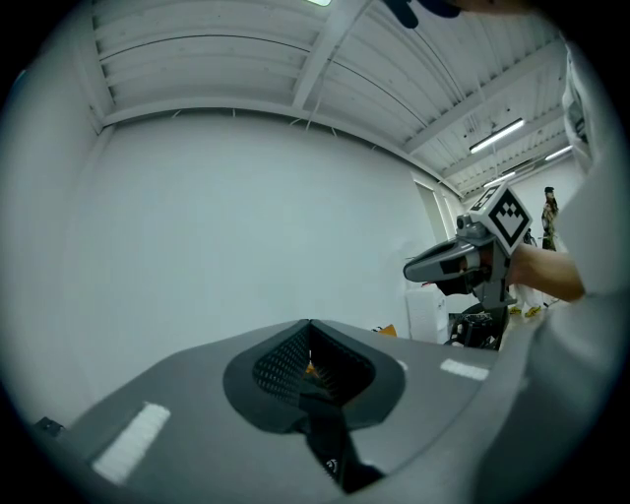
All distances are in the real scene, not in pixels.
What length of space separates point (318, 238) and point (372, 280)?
1.984ft

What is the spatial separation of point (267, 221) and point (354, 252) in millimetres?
734

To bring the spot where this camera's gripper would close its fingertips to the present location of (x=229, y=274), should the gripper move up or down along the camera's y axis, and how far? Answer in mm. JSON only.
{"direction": "down", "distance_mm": 89}

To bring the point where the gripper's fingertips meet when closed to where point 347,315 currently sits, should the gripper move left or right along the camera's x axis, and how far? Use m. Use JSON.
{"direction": "right", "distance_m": 0.246}

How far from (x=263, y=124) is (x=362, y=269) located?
5.469 feet

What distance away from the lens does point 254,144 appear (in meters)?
1.071

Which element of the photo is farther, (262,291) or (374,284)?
(374,284)

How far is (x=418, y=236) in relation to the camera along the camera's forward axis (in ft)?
5.827

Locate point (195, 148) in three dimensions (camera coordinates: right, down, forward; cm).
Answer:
(-93.7, -80.5, 84.7)

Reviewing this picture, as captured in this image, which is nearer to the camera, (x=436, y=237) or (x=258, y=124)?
(x=258, y=124)

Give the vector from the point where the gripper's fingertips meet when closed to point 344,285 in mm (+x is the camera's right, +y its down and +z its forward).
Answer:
(219, 222, 989)

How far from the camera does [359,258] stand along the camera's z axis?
4.033 feet

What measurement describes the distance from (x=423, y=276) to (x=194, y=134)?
1.689m

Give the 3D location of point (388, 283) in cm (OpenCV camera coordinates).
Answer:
(70.5, 31.6, 131.0)

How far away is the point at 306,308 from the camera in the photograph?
939mm

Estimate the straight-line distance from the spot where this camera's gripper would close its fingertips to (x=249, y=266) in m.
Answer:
0.850

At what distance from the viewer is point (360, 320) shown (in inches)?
42.78

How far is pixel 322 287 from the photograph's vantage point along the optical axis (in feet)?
3.356

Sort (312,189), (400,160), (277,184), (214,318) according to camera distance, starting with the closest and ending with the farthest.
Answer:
(214,318) → (277,184) → (312,189) → (400,160)

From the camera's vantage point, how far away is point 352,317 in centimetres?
106.5

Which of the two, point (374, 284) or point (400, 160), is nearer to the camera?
point (374, 284)

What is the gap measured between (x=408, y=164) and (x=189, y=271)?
3.423 metres

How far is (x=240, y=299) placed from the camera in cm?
78.9

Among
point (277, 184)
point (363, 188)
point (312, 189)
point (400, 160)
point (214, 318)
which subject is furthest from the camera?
point (400, 160)

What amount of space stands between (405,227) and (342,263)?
1108mm

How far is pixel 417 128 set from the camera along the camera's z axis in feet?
5.256

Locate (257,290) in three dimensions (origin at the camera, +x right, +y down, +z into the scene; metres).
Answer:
(-0.340, 0.247, 0.843)
